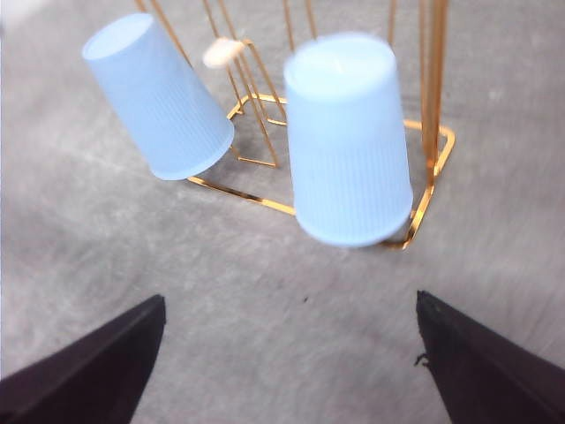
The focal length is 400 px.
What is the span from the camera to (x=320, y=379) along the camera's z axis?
25.5cm

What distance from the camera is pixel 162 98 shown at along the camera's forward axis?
289mm

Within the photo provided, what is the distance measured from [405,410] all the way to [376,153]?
0.15 m

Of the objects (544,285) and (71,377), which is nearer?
(71,377)

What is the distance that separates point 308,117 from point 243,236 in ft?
0.52

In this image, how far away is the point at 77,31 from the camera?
666 millimetres

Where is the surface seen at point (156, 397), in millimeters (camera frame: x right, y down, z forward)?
(-91, 128, 275)

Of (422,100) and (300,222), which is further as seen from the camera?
(422,100)

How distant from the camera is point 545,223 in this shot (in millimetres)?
280

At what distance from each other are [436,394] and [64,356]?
0.21 m

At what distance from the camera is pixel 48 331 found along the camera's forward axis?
0.33 meters

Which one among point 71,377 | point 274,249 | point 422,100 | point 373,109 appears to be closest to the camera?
point 71,377

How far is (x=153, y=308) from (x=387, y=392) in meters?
0.18

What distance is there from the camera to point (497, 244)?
27.9 centimetres

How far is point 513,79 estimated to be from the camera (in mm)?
365

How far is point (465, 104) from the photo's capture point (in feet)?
1.19

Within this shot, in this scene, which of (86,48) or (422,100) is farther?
(422,100)

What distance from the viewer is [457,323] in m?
0.10

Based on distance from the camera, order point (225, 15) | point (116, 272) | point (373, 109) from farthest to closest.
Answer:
point (225, 15)
point (116, 272)
point (373, 109)

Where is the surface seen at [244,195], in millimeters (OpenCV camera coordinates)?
(-42, -14, 363)

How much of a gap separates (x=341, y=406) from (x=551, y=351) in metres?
0.13

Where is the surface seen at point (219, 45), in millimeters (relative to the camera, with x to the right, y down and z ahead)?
(-44, -103, 249)

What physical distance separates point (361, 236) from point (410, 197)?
4.4cm
